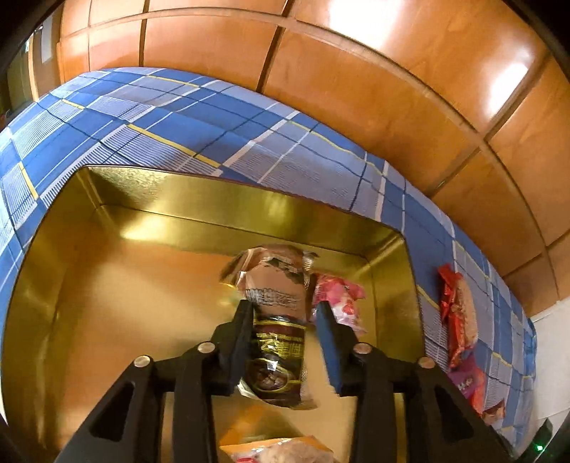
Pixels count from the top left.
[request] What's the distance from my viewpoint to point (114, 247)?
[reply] About 13.9 centimetres.
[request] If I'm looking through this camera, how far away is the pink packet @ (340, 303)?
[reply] About 13.8 centimetres.
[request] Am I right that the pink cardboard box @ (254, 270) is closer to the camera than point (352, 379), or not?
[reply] I can't find the pink cardboard box in this picture.
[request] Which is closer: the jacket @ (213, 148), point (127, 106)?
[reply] I can't see the jacket here.
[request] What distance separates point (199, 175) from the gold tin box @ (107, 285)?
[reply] About 10.9 centimetres.
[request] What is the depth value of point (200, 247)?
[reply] About 16.2 centimetres.
